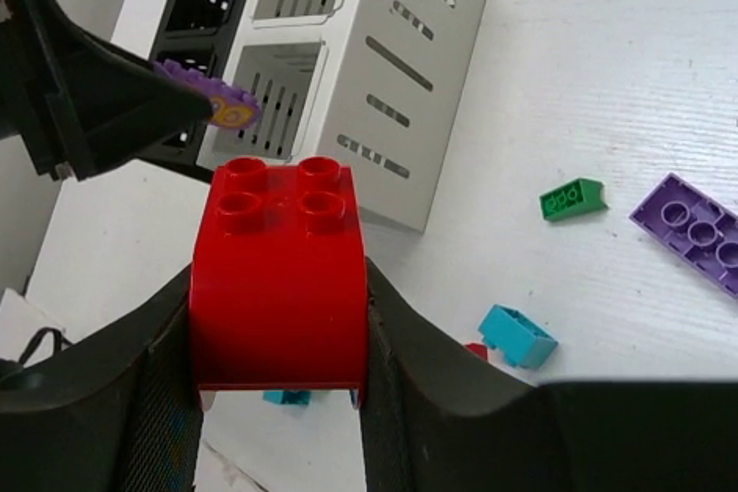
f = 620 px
The glossy red plastic two-by-two brick at pixel <278, 281> — how wide is it in reality?
[A] 0.031 metres
[B] 0.019 metres
A
How far back from the lens is the green brick at pixel <578, 198>?
[A] 0.357 metres
[B] 2.813 metres
[C] 0.710 metres
[D] 1.413 metres
A
